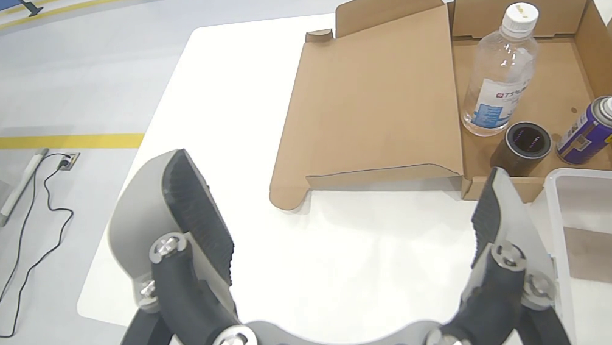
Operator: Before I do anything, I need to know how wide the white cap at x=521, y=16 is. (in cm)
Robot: 3.0 cm, roughly.
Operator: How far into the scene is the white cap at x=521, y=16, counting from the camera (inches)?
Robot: About 10.7 in.
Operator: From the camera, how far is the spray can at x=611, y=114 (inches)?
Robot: The camera is 11.6 in from the spray can at x=611, y=114.
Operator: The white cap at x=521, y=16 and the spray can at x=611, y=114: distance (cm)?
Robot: approx 14.6 cm
